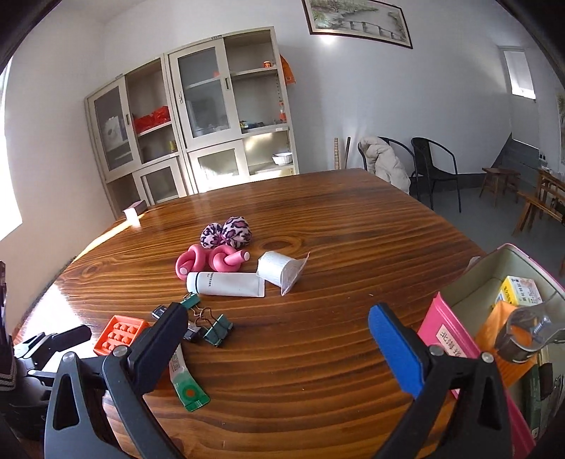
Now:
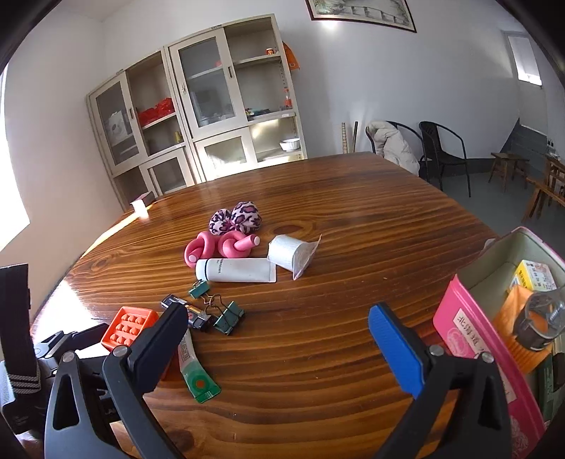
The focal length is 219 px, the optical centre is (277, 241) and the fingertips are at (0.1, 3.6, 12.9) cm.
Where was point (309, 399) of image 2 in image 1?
[296, 410]
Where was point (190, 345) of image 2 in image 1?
[180, 355]
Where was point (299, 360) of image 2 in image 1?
[287, 372]
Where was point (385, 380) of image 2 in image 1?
[368, 393]
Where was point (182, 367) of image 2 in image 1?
[173, 377]
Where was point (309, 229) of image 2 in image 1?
[298, 245]
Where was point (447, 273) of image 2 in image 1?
[431, 290]
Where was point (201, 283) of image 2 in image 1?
[191, 295]
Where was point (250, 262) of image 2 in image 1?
[239, 277]
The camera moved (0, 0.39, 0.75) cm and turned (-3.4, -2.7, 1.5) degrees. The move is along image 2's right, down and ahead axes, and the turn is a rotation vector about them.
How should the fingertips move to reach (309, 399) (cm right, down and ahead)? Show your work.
Same point in image 1: (296, 410)
Lens distortion: too large to triangulate
Estimated depth ≈ 13.2 cm
Right of the camera ≈ 2.4 cm
Down from the camera ≈ 12.0 cm
Offset = (right, down, depth) - fingertips = (2.4, 12.0, 13.2) - (0.1, 3.6, 12.9) = (2.3, 8.4, 0.3) cm
Between the fingers? no
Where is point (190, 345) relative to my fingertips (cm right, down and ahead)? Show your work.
Same point in image 1: (180, 355)
Lens distortion: too large to triangulate
Estimated depth ≈ 17.5 cm
Right of the camera ≈ -8.1 cm
Down from the camera ≈ 9.7 cm
Offset = (right, down, depth) - fingertips = (-8.1, 9.7, 17.5) - (0.1, 3.6, 12.9) = (-8.2, 6.1, 4.6) cm
Between the fingers? no
